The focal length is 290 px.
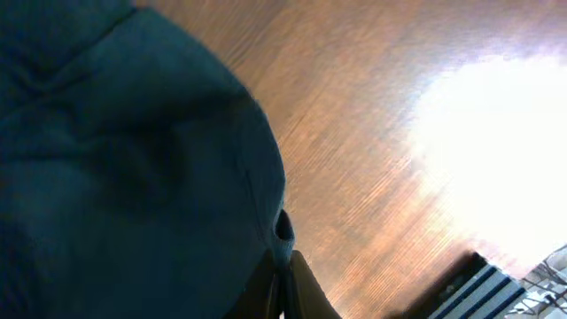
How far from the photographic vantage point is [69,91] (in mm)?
304

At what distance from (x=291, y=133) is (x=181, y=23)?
0.155 m

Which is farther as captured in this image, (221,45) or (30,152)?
(30,152)

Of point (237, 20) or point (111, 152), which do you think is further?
point (111, 152)

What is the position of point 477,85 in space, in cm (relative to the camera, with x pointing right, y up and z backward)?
(18.9, 7.0, -27.3)

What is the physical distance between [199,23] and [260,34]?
2.40 inches

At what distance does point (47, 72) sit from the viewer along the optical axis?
0.302 metres

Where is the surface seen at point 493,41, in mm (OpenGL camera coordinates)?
(196, 108, -262)

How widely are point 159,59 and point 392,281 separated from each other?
35.5 cm

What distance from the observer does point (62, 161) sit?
1.033ft

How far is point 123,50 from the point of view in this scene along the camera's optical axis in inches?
11.56

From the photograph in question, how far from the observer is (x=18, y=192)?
0.315 meters

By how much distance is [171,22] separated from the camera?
284 millimetres

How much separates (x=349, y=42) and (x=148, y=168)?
24.5cm

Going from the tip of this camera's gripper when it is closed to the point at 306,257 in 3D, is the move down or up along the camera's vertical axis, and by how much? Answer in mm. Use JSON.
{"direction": "down", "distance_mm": 81}

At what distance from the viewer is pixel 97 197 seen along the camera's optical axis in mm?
317

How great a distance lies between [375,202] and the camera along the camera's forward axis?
312 millimetres

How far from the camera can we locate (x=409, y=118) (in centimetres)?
28.7

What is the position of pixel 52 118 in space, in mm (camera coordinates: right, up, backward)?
(-248, 44, -309)

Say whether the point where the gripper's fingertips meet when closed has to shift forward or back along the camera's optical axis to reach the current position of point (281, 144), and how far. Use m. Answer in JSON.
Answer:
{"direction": "forward", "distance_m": 0.209}

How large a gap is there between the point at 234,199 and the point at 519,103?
11.78 inches

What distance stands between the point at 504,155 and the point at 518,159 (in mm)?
15

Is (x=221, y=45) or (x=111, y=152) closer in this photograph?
(x=221, y=45)

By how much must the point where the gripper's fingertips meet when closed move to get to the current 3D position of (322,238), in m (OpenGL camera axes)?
(0.047, -0.057, -0.234)

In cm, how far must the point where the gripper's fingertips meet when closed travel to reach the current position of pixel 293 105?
21.8
